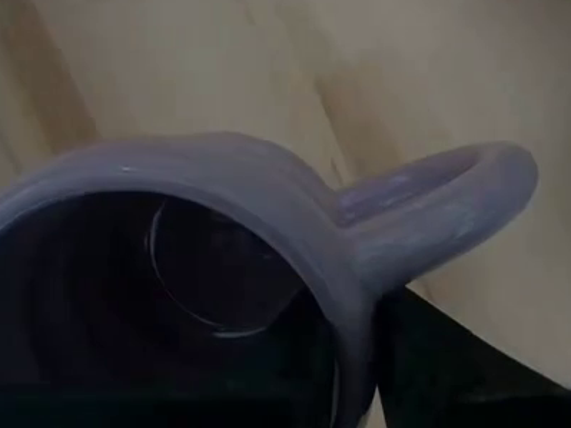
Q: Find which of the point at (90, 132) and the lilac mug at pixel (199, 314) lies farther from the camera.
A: the point at (90, 132)
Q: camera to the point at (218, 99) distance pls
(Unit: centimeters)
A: about 24.0 centimeters
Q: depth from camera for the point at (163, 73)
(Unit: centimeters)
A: about 24.6 centimeters
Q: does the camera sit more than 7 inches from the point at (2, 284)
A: no
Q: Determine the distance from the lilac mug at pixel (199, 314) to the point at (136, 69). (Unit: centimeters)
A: about 15.3 centimeters
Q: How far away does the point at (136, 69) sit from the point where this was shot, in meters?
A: about 0.249 meters
